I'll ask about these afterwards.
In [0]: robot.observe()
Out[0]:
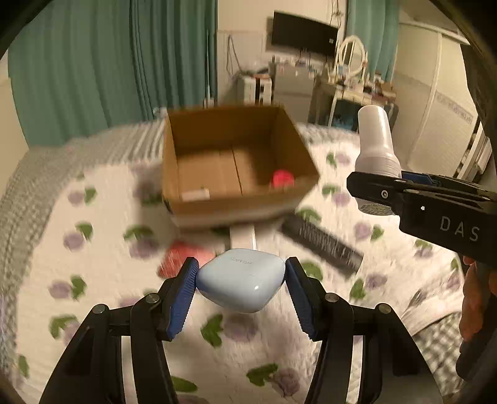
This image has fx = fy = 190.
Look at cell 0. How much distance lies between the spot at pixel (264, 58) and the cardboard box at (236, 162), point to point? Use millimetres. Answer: 1916 mm
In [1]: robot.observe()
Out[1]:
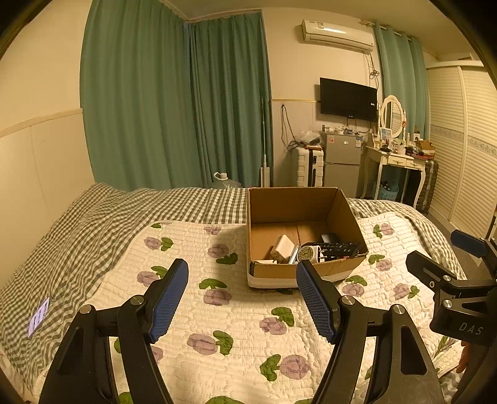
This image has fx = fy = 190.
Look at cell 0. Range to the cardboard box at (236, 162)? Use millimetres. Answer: 381 mm
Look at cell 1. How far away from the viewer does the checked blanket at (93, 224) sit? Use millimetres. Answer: 467 mm
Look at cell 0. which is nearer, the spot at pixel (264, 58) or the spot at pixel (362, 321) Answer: The spot at pixel (362, 321)
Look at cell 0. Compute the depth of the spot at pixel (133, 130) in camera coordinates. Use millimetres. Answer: 479 mm
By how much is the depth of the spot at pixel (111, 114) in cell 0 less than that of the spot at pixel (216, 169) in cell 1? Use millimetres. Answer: 1221 mm
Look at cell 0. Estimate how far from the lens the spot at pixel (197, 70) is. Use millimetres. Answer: 1629 mm
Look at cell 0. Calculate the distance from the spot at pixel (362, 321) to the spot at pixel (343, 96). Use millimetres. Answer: 2052 mm
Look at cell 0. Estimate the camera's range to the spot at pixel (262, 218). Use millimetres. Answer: 305 mm
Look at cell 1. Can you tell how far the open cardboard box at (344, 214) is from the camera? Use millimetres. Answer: 375 mm
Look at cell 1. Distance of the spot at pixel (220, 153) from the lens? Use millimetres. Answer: 2303 mm
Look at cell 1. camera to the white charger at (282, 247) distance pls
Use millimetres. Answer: 378 mm
